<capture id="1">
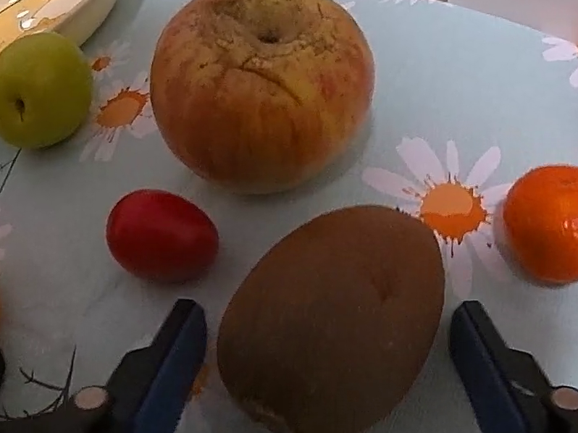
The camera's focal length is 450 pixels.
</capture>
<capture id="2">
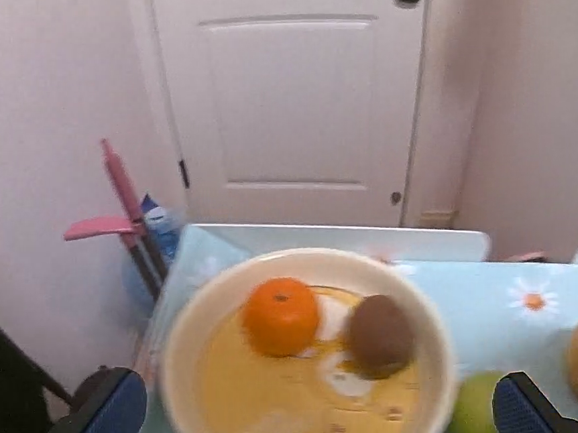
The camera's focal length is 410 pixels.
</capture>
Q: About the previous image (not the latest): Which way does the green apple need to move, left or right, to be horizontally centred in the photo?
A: right
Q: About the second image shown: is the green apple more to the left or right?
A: right
